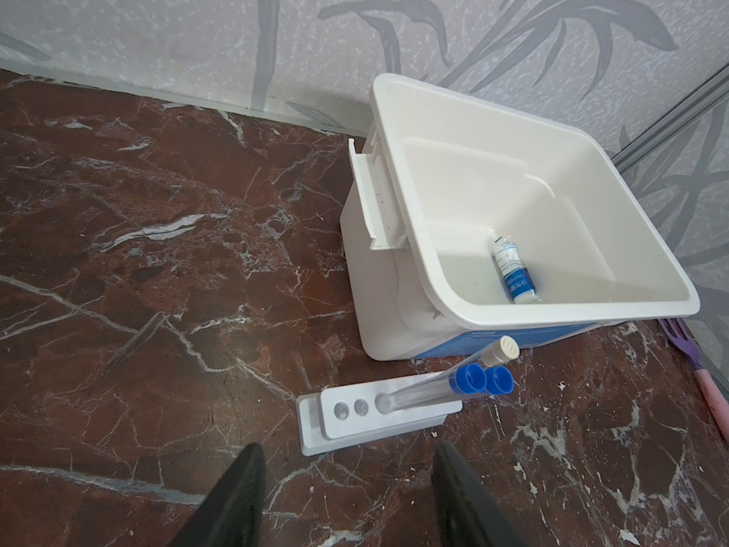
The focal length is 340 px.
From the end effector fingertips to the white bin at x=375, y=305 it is 0.228 meters.
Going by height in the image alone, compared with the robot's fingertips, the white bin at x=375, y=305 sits higher.
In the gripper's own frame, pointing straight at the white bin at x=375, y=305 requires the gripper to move down.
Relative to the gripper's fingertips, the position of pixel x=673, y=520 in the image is lower.
